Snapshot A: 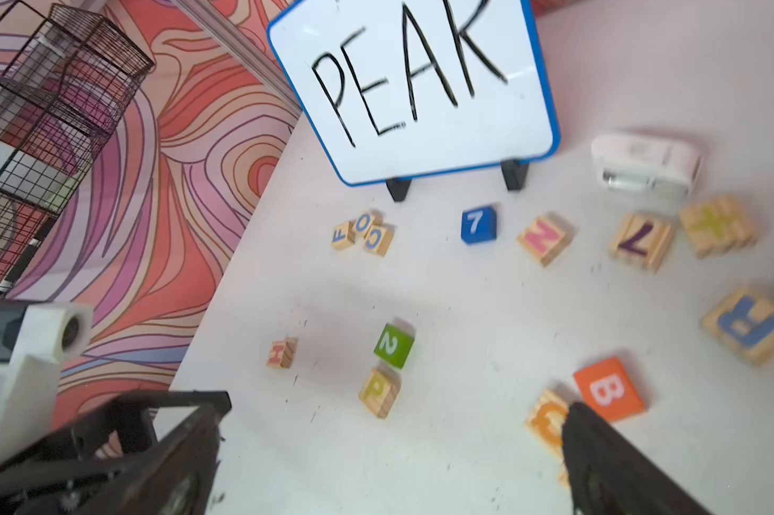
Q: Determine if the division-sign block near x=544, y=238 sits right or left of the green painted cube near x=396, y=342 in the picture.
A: right
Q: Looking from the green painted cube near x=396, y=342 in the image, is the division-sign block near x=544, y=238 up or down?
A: up
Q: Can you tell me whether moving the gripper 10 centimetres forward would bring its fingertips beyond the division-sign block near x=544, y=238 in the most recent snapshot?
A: no
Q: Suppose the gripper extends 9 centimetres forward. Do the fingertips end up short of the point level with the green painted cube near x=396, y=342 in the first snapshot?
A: yes
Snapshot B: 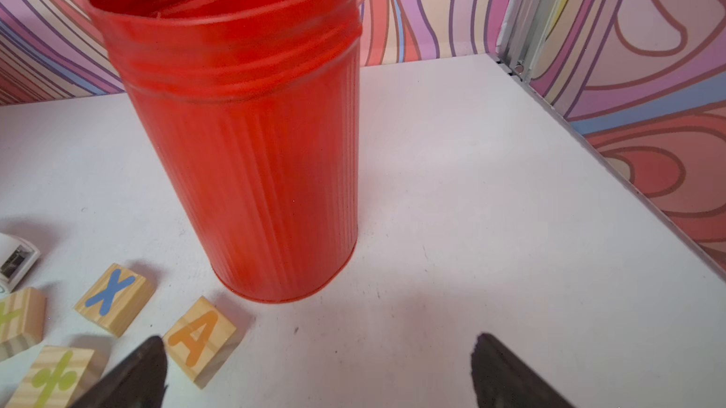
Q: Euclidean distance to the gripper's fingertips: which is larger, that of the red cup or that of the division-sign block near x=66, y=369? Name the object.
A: the division-sign block
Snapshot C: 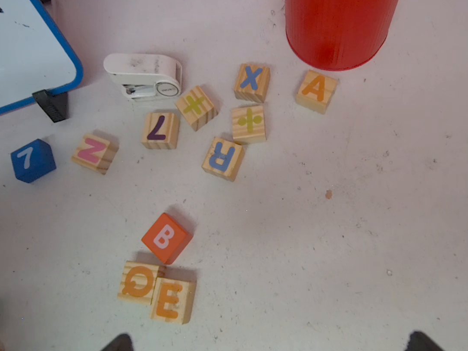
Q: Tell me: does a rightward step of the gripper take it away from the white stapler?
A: yes
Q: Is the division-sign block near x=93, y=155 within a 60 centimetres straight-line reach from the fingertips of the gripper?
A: yes
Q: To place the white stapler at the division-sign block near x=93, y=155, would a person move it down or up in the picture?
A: down
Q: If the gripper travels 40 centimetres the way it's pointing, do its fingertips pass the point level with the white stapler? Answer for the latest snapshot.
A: yes
